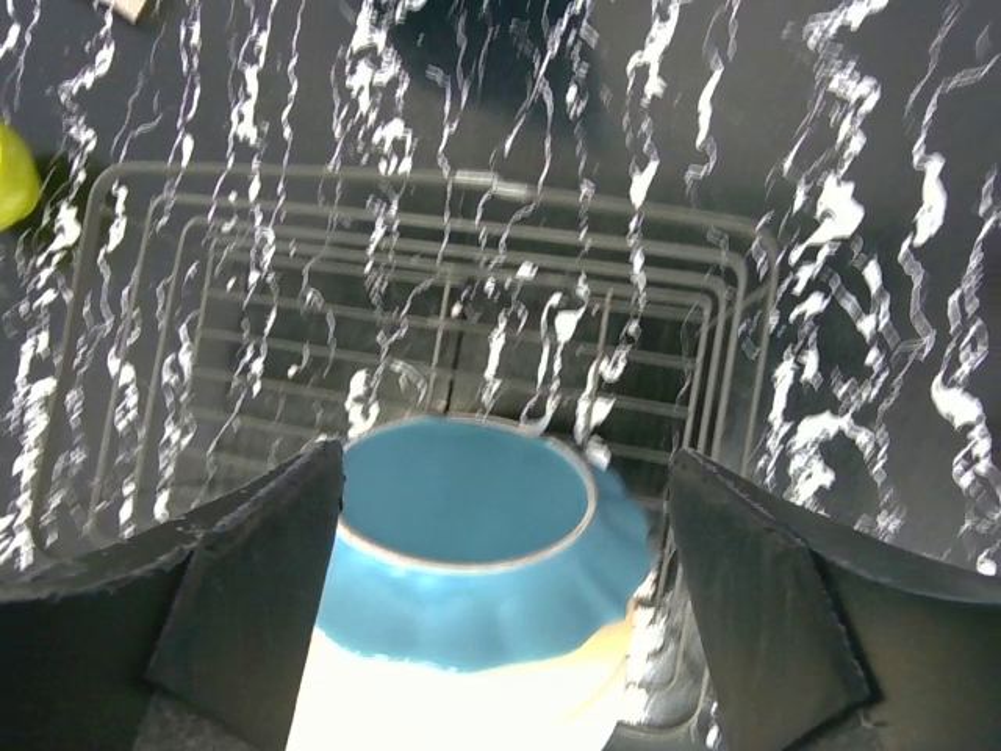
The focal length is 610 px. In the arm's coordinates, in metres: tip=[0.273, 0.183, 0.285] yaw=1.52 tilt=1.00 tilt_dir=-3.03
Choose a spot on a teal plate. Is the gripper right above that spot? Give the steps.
Teal plate: pixel (488, 548)
Where the gripper would land: (600, 454)
Error right in the image ≈ -0.036 m
Error up in the image ≈ -0.041 m
Image right, in the arm's axes = (cos(yaw), sin(yaw)) = (cos(1.52), sin(1.52)) = (0.051, 0.999)
Image up, in the arm's axes = (-sin(yaw), cos(yaw)) = (-0.999, 0.051)
Move = error right × image right + error up × image up = -0.036 × (0.051, 0.999) + (-0.041) × (-0.999, 0.051) = (0.039, -0.038) m
Target = tip + move = (0.273, 0.183) + (0.039, -0.038) = (0.312, 0.145) m
Length of the move = √(0.039² + (-0.038)²) = 0.054 m
Lined up (within 0.02 m)? 0.054 ≥ 0.02, so no
